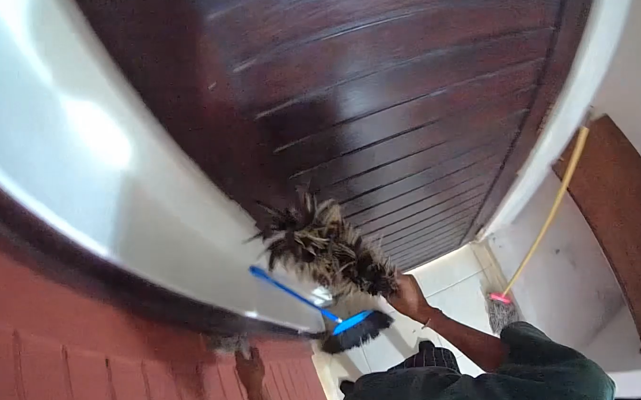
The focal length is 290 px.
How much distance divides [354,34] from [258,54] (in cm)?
13.0

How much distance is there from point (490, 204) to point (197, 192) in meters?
1.128

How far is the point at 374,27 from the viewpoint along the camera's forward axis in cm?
33.4

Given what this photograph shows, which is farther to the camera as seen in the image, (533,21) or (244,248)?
(244,248)

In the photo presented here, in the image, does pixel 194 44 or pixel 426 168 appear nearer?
pixel 194 44

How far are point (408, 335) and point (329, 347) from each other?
0.447m

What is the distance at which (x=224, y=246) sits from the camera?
2.197 ft

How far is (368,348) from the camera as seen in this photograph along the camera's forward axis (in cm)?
147.3

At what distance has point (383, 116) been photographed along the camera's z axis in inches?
19.35

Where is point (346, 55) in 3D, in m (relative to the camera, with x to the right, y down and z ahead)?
(0.034, -0.198, 0.365)

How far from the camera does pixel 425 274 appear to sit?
1703 mm

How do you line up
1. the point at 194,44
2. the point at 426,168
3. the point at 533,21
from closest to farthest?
the point at 194,44 < the point at 533,21 < the point at 426,168

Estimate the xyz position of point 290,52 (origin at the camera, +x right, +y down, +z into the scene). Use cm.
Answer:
(-4.0, -18.6, 33.6)

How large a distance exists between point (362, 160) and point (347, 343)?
127.2 cm

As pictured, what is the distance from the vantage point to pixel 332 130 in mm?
488

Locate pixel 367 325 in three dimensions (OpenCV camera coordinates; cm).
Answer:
(24.6, 69.3, 147.6)

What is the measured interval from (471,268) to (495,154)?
100.7 cm

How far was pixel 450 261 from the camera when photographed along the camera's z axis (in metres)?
1.593

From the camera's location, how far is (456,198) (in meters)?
0.918

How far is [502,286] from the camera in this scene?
1351mm

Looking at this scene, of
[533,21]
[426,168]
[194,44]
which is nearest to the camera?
[194,44]

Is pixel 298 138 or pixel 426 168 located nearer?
pixel 298 138

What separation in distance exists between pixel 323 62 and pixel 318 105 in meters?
0.076
